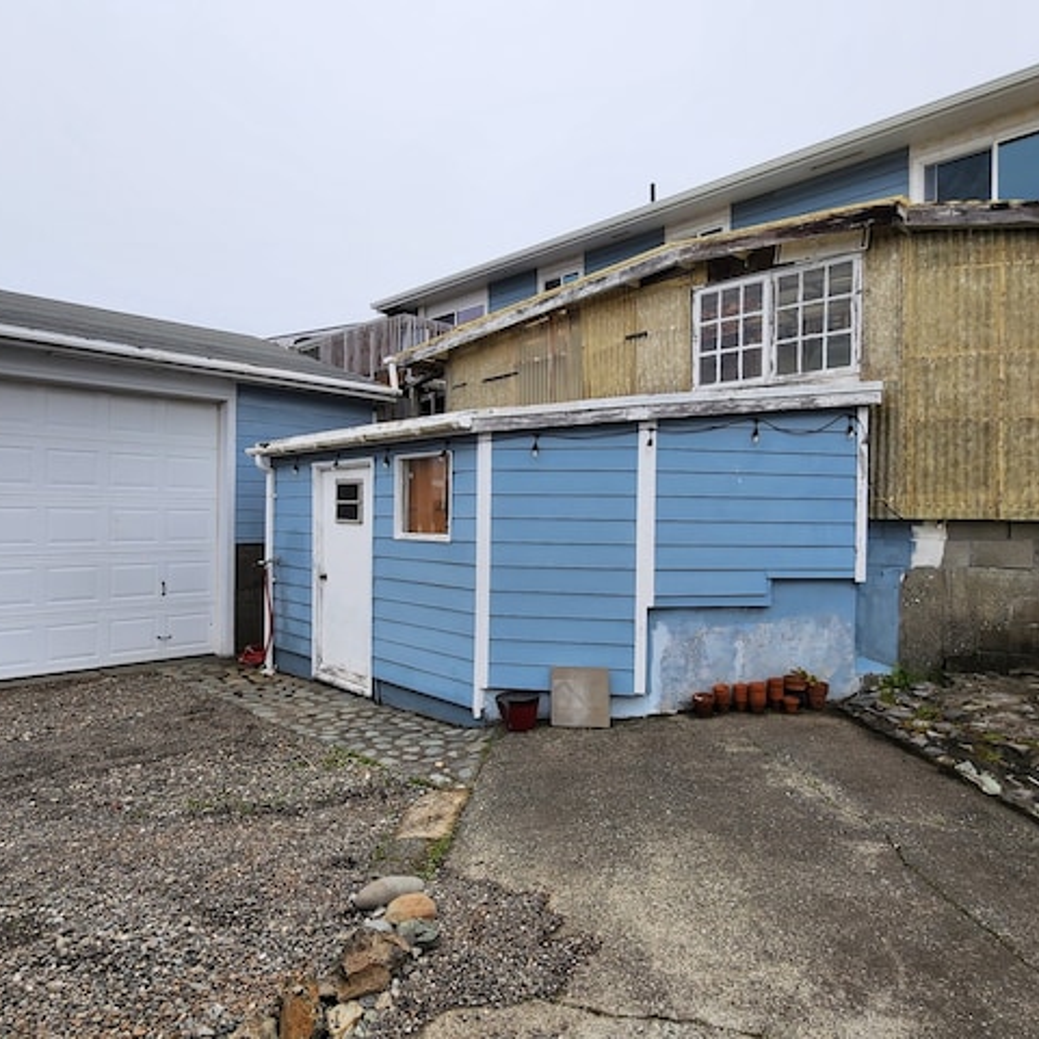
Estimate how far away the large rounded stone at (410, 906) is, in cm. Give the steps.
Endpoints: (383, 915), (437, 907)
Actual span ~ 21.4 cm
Span in pixels = sqrt((437 - 383)**2 + (915 - 907)**2) = 55 px
Focal length ~ 660 px
Depth = focal length * actual span / span in pixels = 660 * 21.4 / 55 = 256.8 cm
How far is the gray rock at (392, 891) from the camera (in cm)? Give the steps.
Endpoints: (352, 906), (421, 879)
Actual span ~ 31.2 cm
Span in pixels = sqrt((421 - 352)**2 + (906 - 879)**2) = 74 px
Depth = focal length * actual span / span in pixels = 660 * 31.2 / 74 = 278.3 cm
